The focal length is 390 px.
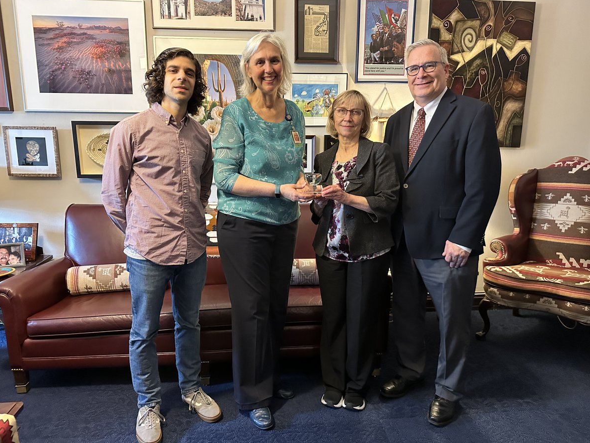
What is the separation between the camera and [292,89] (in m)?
2.85

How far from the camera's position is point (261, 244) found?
1678 mm

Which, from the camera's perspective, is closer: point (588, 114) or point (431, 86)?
point (431, 86)

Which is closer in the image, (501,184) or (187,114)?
(187,114)

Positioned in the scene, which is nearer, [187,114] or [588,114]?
[187,114]

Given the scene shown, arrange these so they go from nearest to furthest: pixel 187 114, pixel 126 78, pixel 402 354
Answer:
pixel 187 114
pixel 402 354
pixel 126 78

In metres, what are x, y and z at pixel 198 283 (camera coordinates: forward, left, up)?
(1.76, 0.44, -0.28)

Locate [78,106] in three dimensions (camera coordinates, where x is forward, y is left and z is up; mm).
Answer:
(2690, 1510, 805)

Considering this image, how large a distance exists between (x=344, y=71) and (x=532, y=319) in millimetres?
2418

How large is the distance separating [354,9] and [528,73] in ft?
4.74

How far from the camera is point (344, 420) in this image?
1.85 m

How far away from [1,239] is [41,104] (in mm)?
964

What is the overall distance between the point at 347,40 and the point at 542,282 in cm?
211

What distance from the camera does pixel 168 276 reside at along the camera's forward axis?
167 centimetres

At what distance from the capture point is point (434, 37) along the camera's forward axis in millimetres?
2852

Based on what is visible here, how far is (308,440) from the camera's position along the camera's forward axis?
1.71 metres

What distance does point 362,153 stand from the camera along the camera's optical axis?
1762 millimetres

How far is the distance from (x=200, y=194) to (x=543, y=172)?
2568mm

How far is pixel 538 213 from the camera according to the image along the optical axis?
114 inches

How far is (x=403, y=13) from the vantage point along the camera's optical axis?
2797 mm

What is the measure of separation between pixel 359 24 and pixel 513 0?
1.18 meters

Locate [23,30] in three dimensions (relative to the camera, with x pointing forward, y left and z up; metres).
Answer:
(2.58, 1.82, 1.28)

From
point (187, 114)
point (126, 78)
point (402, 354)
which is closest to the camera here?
point (187, 114)
